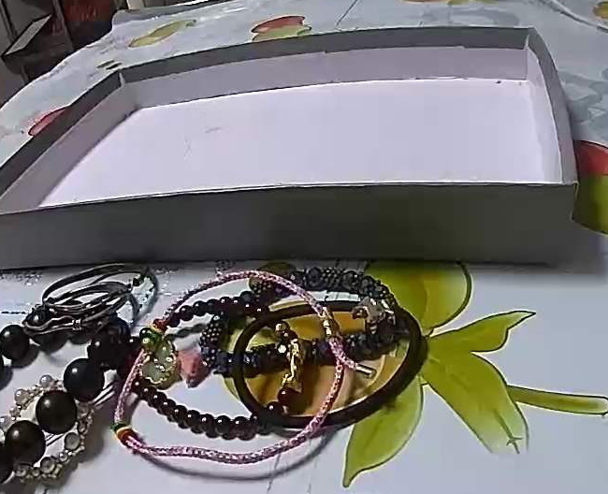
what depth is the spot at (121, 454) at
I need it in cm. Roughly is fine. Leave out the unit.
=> 17
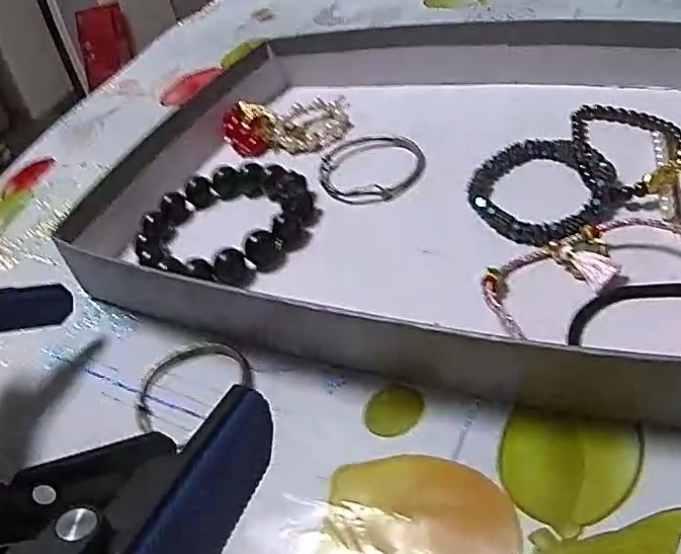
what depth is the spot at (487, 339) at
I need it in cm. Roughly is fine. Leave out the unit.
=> 15
